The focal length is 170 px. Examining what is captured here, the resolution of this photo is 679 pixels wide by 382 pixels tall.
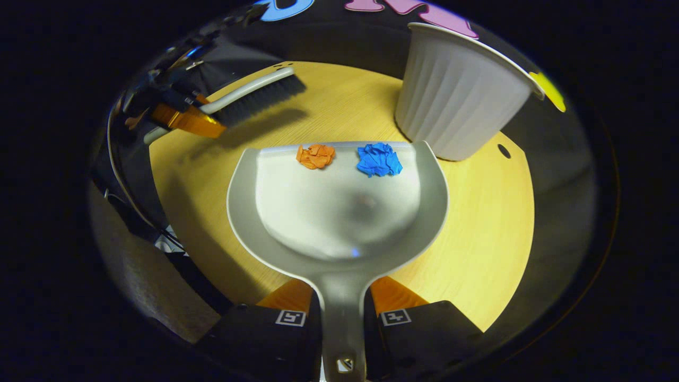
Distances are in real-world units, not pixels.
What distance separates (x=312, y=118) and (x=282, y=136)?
7.1 centimetres

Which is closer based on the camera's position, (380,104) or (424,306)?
(424,306)

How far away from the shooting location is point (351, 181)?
0.603ft

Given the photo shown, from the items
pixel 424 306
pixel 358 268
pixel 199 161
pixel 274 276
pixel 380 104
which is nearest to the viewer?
pixel 424 306

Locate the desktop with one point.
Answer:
[488, 228]

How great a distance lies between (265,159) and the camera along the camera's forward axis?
0.194 metres

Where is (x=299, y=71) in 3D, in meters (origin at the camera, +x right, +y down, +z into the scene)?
(-0.146, -0.506, 0.440)

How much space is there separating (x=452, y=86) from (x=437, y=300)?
290 mm

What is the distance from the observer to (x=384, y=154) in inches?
6.96

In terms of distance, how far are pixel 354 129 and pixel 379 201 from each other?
0.561 feet

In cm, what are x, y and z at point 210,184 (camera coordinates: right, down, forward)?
(-21.5, -1.9, 22.1)

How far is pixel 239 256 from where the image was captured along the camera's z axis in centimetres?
17.5

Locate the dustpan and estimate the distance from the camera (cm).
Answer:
[339,233], 16.2 cm

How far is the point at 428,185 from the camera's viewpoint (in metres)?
0.161

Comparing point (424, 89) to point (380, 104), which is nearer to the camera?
point (424, 89)

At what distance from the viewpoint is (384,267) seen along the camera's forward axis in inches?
4.59

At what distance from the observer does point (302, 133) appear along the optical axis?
10.55 inches

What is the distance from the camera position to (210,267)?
162 mm

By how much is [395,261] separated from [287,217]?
11.5 cm
